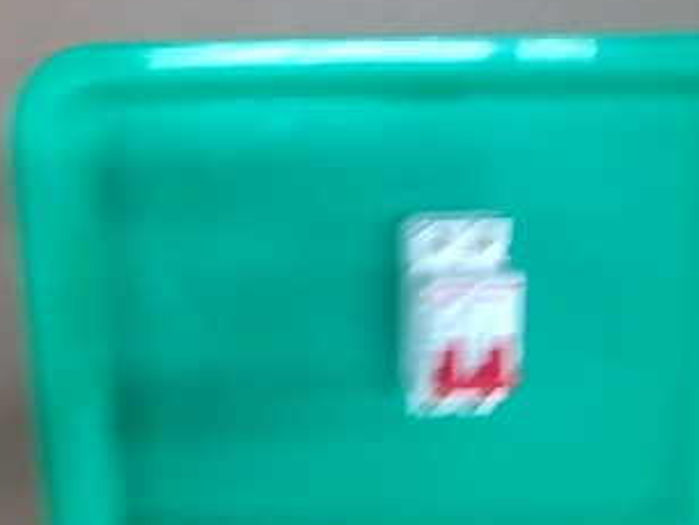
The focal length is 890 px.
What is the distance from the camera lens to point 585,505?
0.427 m

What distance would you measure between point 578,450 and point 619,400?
1.19 inches

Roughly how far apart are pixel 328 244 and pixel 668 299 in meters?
0.154

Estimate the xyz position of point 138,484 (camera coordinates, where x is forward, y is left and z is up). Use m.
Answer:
(0.408, 0.100, -0.106)

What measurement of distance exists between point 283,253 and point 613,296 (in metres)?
0.149

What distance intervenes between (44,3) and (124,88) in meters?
0.048

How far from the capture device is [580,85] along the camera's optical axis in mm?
383

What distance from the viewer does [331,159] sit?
38.4 centimetres

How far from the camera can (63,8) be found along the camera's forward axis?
36.5 cm

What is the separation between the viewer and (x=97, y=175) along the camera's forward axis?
0.377 metres

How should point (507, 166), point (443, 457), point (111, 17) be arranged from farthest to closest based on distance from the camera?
point (443, 457) > point (507, 166) > point (111, 17)

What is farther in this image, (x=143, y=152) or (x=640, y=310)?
(x=640, y=310)

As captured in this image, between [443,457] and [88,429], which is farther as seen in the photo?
[443,457]

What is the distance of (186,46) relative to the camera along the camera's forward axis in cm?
35.3

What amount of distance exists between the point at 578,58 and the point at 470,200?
0.231 ft

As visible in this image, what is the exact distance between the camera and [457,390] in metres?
0.335

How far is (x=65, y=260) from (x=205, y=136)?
0.258ft

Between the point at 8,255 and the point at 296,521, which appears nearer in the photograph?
the point at 8,255

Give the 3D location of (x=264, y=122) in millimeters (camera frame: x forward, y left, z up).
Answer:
(379, 36, 58)

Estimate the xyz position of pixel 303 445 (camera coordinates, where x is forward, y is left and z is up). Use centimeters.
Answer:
(41.1, 2.2, -8.6)

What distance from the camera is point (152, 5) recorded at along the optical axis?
0.368m

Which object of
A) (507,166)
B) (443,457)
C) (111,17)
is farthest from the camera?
(443,457)

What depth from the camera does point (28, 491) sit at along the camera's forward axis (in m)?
0.407
